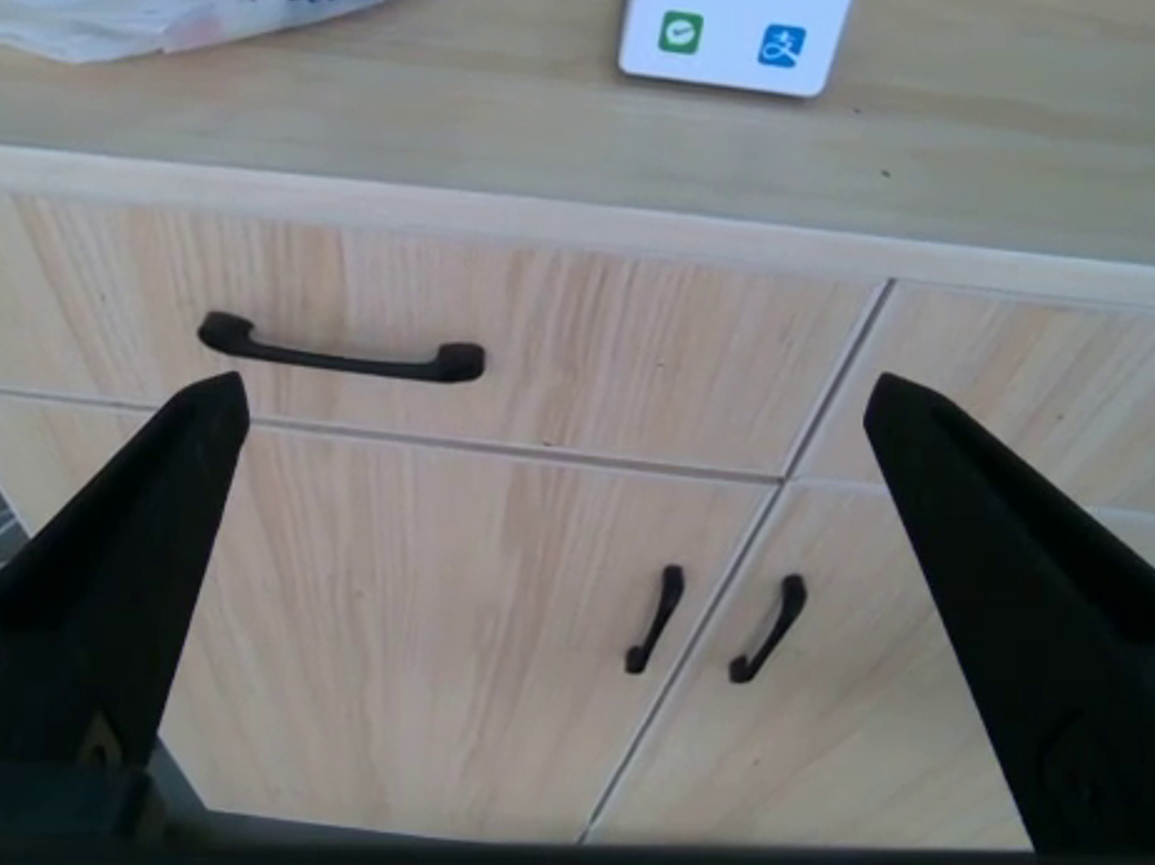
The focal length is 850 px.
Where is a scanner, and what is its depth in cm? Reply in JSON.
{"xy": [737, 23], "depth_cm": 36.3}
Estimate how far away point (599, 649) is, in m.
0.575
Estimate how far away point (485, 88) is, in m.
0.371
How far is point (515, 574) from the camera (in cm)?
51.3
